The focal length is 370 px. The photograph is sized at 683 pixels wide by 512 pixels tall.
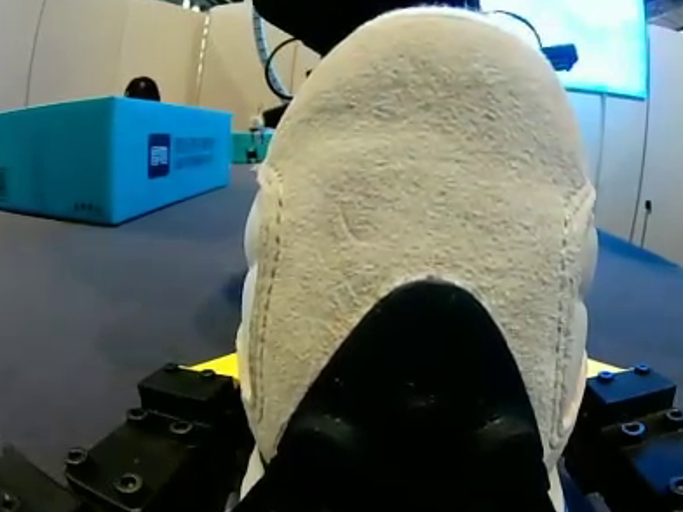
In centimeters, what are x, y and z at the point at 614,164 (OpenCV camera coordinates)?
(167.1, -53.3, 177.0)

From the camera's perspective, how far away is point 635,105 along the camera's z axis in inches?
63.32

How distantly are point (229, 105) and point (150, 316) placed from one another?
8.562 ft

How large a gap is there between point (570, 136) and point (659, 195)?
103.27 inches

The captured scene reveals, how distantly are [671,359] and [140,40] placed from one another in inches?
111.89

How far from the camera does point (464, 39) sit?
0.049 metres

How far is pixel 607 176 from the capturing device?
1.808 metres

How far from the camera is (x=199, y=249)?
0.316m

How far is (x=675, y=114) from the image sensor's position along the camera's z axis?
4.958 ft

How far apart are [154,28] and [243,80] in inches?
32.13

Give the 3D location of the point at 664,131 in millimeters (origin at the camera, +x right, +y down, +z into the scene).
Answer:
(2044, -750, 1578)

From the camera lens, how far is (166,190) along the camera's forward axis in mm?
464

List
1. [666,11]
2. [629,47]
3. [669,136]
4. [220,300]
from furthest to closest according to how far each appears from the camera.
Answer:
[666,11] → [669,136] → [629,47] → [220,300]

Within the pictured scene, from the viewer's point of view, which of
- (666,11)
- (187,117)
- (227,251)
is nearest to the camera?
(227,251)

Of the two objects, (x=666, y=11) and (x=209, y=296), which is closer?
(x=209, y=296)

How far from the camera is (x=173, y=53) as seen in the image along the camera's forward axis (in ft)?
7.260

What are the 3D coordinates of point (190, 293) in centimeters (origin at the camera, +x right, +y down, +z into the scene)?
(-10.1, 2.7, 23.1)

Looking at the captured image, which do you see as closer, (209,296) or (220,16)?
(209,296)

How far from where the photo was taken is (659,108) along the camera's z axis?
5.077 feet

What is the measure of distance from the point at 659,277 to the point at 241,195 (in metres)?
0.593

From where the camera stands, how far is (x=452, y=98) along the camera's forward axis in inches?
2.02

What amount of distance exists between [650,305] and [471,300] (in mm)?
267

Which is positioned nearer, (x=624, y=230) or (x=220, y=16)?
(x=624, y=230)
